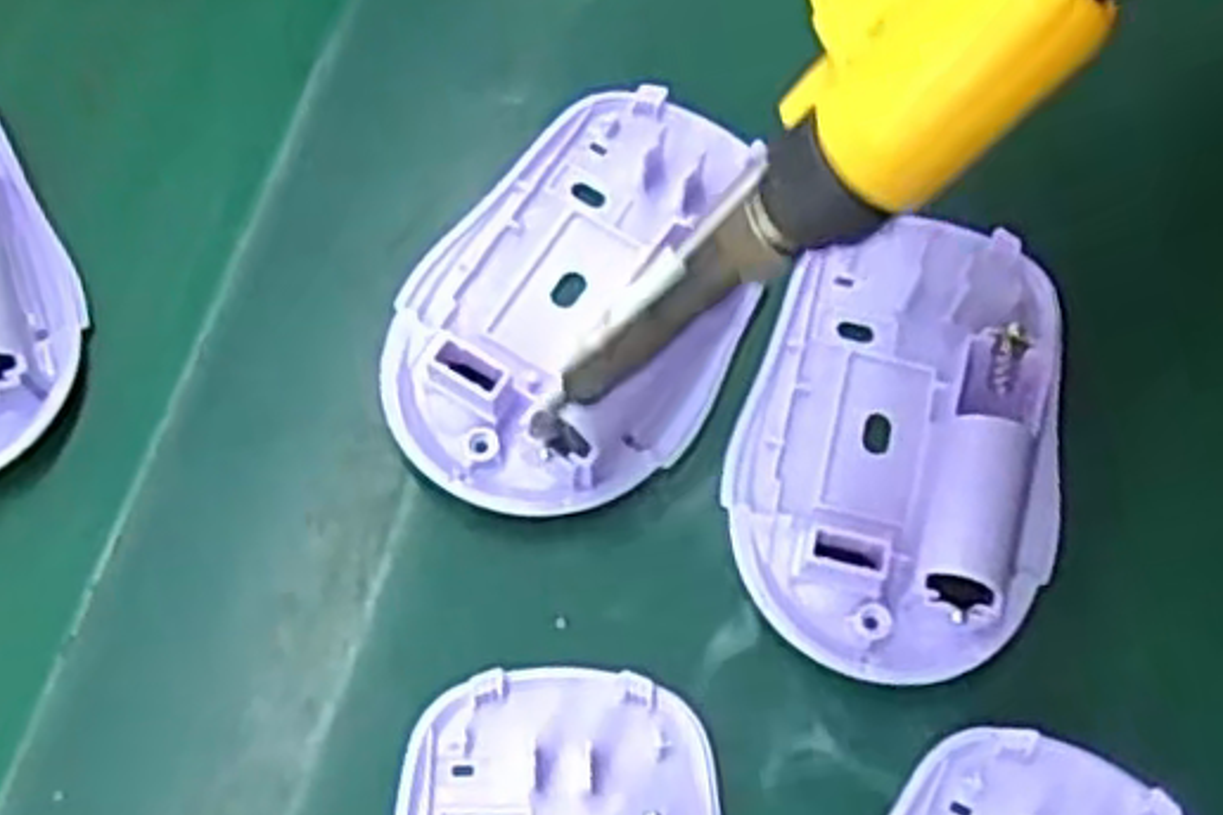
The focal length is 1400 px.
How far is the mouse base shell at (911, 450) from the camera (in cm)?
26.8
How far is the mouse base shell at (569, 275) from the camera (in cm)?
27.9
